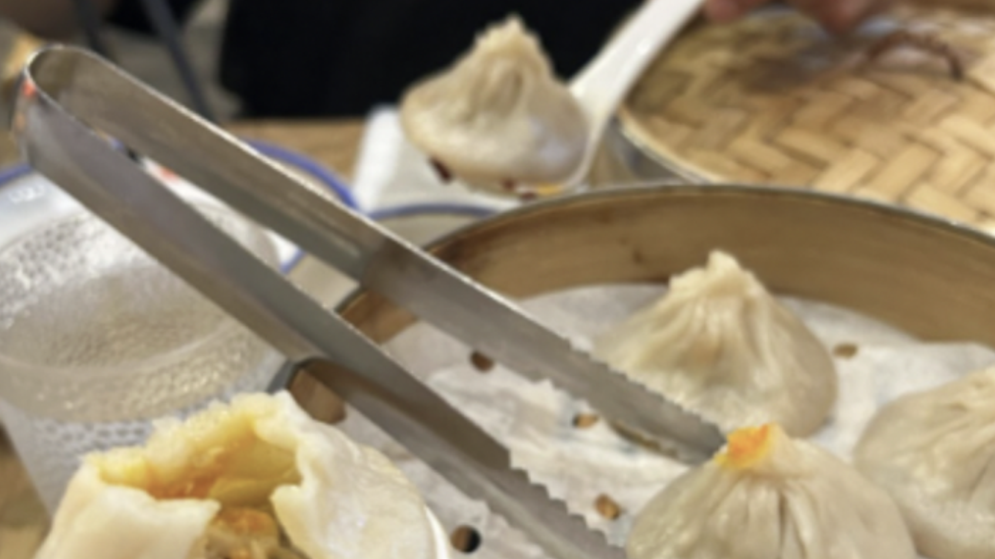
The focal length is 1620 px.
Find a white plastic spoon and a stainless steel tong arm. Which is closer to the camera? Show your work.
White plastic spoon: pixel (542, 111), depth: about 42.7 cm
Stainless steel tong arm: pixel (358, 247), depth: about 32.0 cm
Comparison: 32.0 < 42.7
Closer: stainless steel tong arm
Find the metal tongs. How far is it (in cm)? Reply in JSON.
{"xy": [314, 331], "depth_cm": 29.3}
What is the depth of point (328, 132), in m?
0.505
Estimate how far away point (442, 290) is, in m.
0.319
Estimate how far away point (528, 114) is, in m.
0.426
